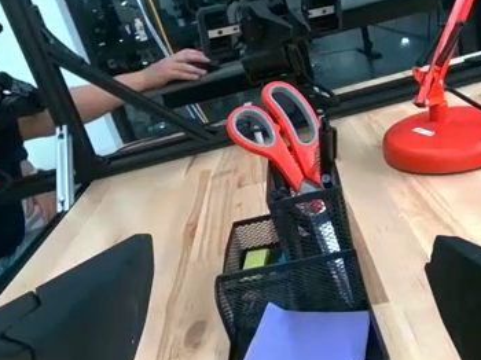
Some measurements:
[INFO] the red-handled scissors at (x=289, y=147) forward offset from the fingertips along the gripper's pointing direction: 10.5 inches
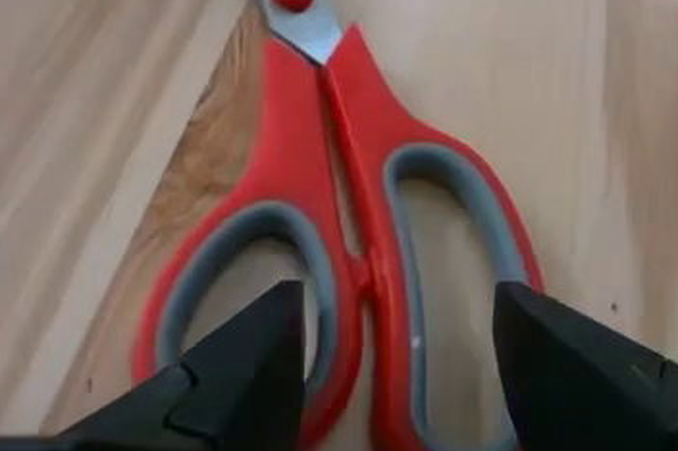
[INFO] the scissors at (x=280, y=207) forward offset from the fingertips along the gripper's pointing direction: 0.8 inches
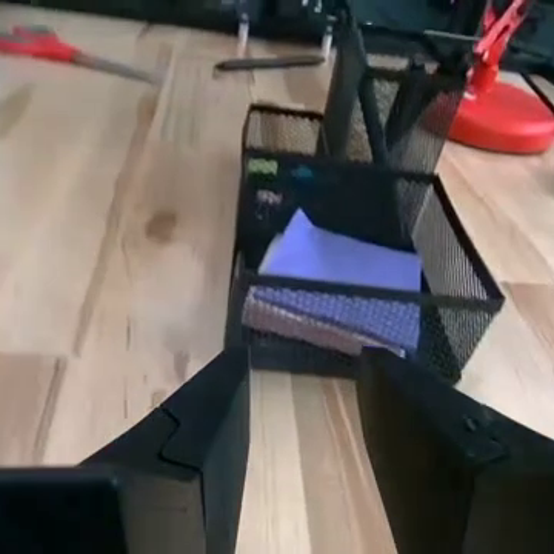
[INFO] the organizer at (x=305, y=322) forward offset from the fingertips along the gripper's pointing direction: 3.7 inches
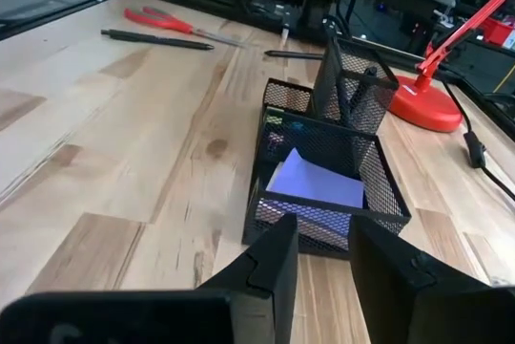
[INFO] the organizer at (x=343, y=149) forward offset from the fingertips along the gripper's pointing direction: 7.2 inches
